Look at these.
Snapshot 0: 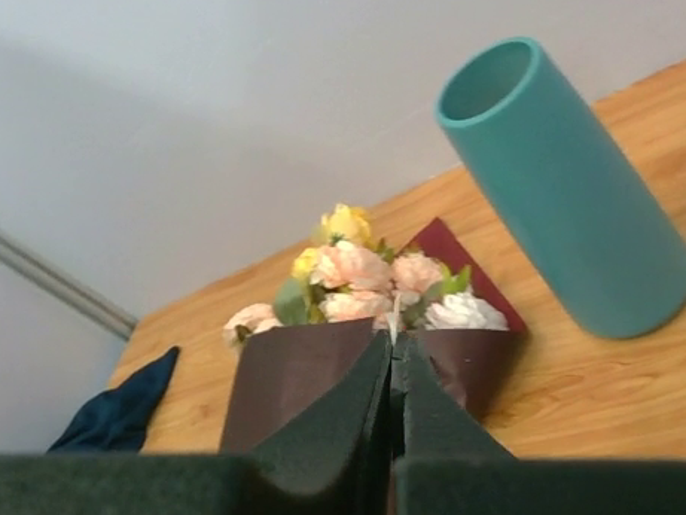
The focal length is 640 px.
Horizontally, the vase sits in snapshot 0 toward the right.
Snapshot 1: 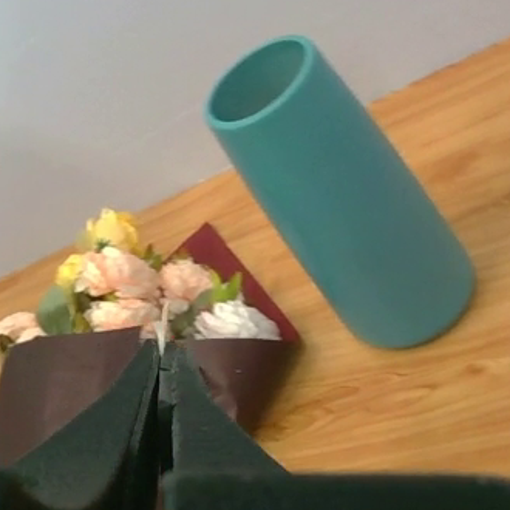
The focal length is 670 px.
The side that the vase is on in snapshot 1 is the right.
